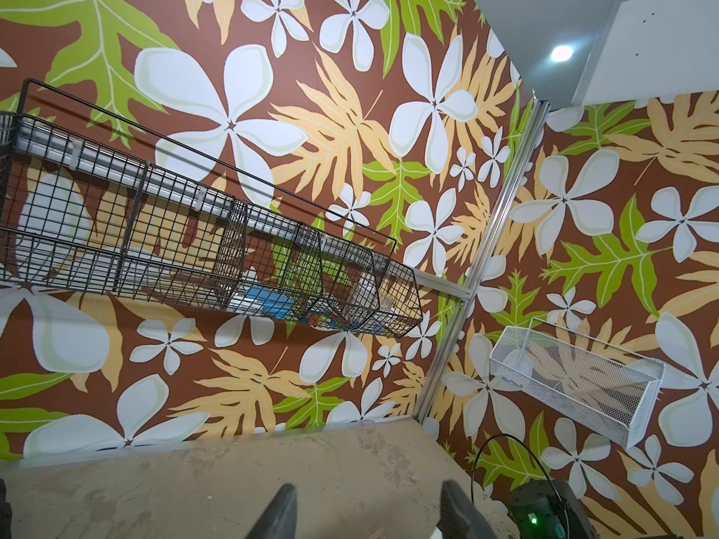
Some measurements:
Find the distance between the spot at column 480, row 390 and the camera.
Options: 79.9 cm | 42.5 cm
79.9 cm
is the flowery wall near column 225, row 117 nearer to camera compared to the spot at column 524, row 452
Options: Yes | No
Yes
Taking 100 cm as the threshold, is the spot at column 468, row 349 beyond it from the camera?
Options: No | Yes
No
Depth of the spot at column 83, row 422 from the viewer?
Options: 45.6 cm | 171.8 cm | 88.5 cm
45.6 cm
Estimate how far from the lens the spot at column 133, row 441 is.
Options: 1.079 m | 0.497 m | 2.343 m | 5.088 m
0.497 m
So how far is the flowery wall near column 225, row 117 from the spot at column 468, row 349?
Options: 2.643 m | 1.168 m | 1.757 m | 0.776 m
0.776 m
